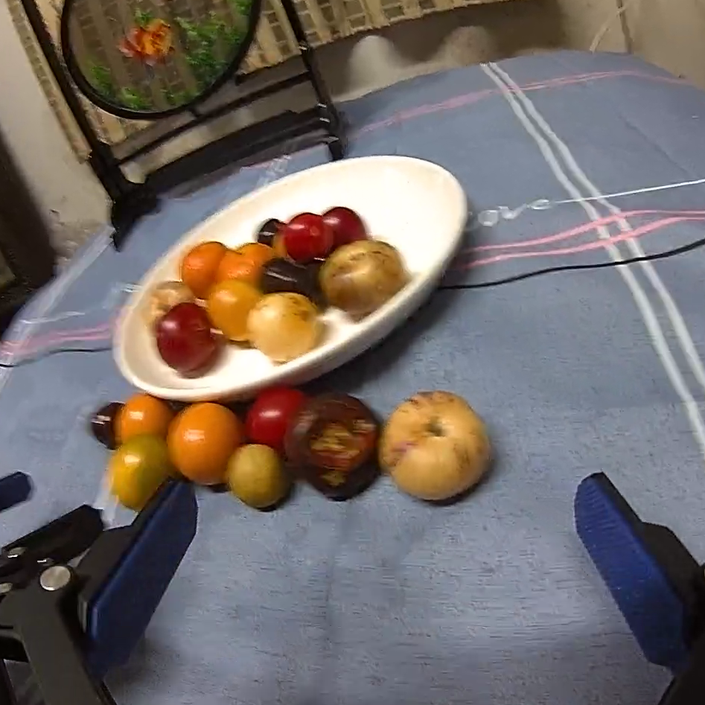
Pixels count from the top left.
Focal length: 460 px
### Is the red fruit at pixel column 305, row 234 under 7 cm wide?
Yep

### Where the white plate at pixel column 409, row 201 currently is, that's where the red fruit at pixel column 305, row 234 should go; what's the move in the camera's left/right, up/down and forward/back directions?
Right by 6.2 cm, up by 4.2 cm, forward by 6.8 cm

